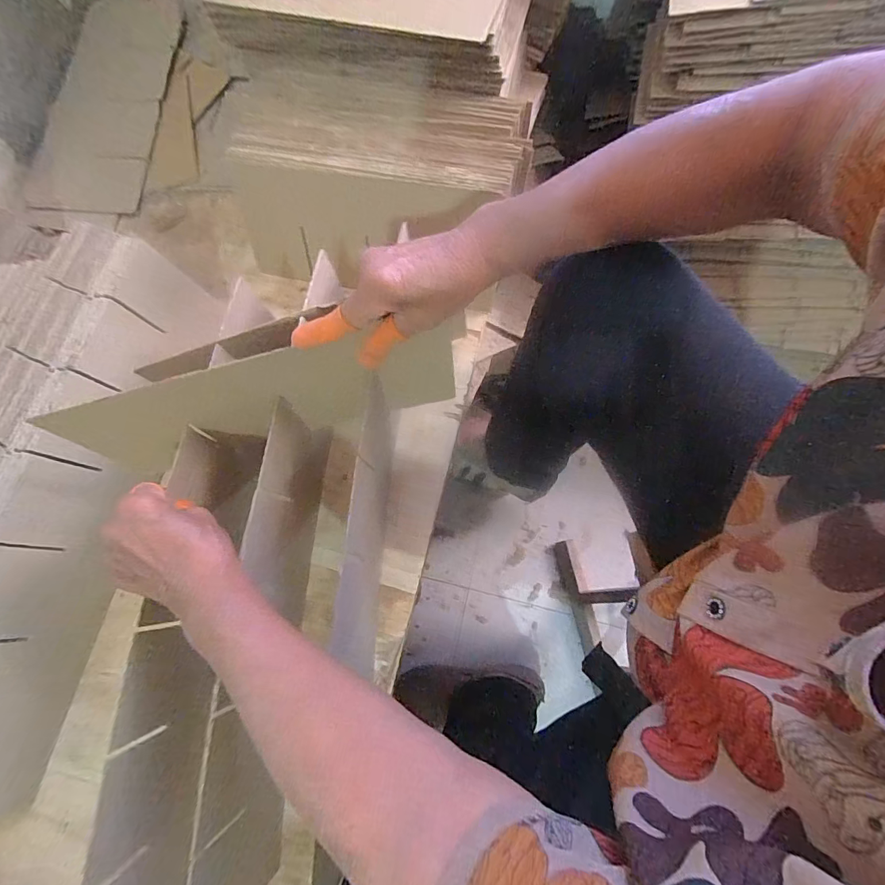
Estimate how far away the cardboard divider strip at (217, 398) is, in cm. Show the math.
Opposite edges: (45, 430), (456, 326)
Physical span: about 37.4 cm
Span in the image = sqrt((456 - 45)^2 + (430 - 326)^2) = 424 px
Focal length: about 430 px
Distance from the camera = focal length * physical span / span in the image = 430 * 37.4 / 424 = 37.9 cm
